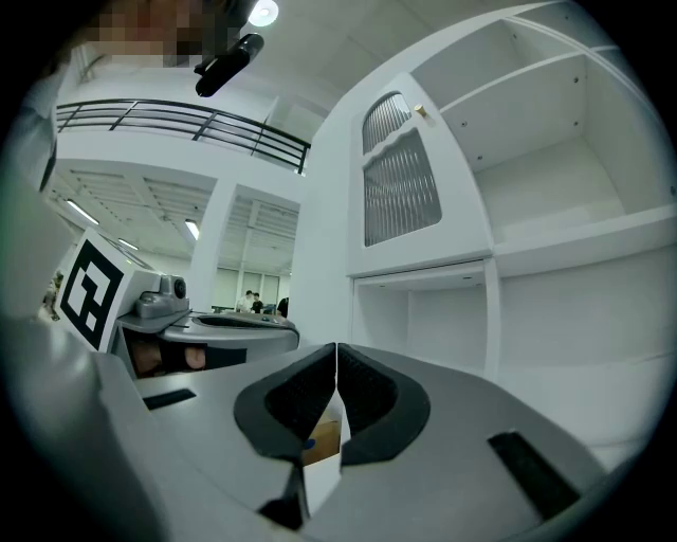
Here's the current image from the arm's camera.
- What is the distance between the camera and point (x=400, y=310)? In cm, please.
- 44.8 cm
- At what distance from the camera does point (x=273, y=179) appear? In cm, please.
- 166.6 cm
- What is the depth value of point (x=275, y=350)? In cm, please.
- 9.6 cm
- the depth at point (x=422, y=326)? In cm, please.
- 42.1 cm
